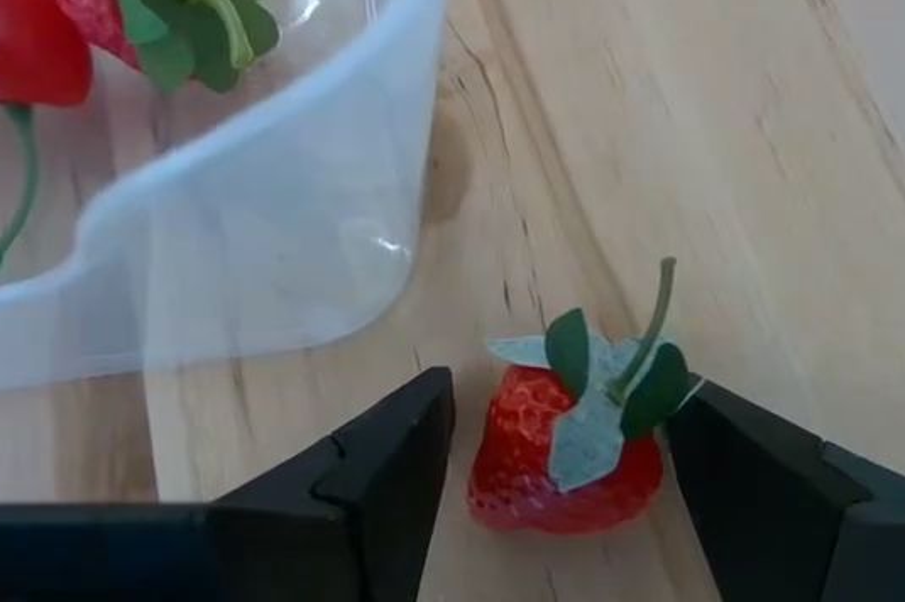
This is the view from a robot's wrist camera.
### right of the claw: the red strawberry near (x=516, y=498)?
No

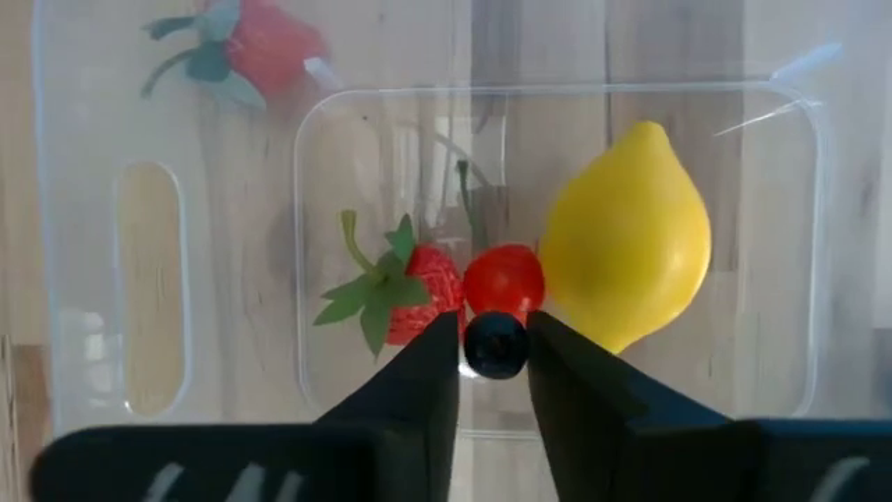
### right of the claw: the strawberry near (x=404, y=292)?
No

